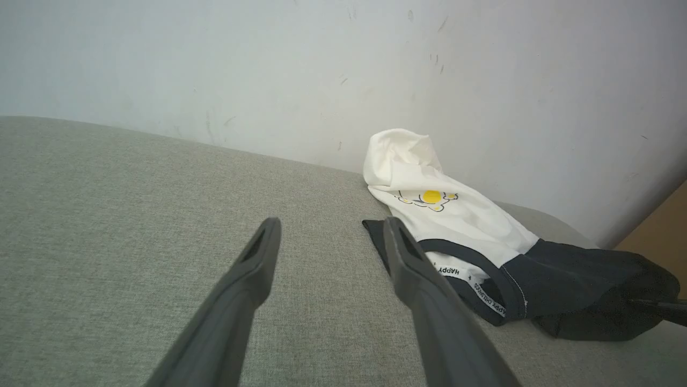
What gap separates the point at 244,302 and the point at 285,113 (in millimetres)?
493

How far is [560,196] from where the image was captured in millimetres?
749

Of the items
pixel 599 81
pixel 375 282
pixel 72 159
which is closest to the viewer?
pixel 375 282

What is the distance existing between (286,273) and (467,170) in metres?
0.577

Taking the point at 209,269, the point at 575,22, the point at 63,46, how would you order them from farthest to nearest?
the point at 575,22 → the point at 63,46 → the point at 209,269

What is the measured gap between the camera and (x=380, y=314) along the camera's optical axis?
0.207 m

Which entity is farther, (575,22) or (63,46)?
(575,22)

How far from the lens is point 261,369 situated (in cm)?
15.6

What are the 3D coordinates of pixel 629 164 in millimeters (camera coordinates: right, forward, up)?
(817, 718, 64)

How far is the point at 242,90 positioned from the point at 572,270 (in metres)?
0.550

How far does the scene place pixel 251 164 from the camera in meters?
0.365

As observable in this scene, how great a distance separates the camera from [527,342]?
0.749 feet

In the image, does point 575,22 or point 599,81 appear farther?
point 599,81

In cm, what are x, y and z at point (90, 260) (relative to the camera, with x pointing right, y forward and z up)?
(-17.4, 17.9, -5.2)

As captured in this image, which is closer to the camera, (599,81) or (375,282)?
(375,282)

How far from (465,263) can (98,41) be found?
620 mm

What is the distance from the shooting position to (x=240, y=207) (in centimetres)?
27.0

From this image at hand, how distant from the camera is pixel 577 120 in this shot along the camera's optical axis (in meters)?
0.619

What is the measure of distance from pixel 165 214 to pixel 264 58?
344 millimetres

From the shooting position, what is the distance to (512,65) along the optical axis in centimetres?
53.0

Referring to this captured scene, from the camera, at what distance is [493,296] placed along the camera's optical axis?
0.236 metres

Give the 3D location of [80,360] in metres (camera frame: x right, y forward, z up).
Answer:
(-0.139, 0.134, -0.093)

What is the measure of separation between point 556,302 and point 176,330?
0.301 m
